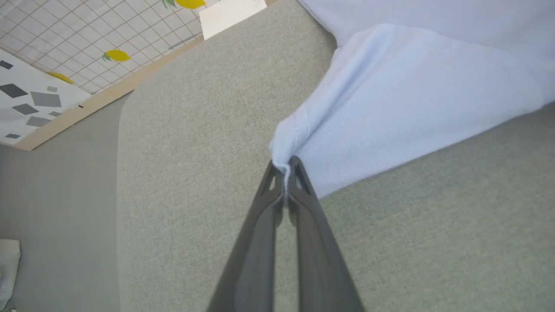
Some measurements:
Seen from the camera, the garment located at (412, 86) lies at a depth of 15.5 cm.
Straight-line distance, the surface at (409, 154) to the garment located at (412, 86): 5.1 cm.
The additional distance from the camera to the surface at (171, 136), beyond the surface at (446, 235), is 11.6 cm.
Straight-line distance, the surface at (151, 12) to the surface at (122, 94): 40.3 cm.
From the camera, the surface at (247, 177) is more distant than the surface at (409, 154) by 4.8 cm.
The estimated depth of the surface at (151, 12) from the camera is 66.1 cm.
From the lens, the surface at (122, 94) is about 89.1 cm away.
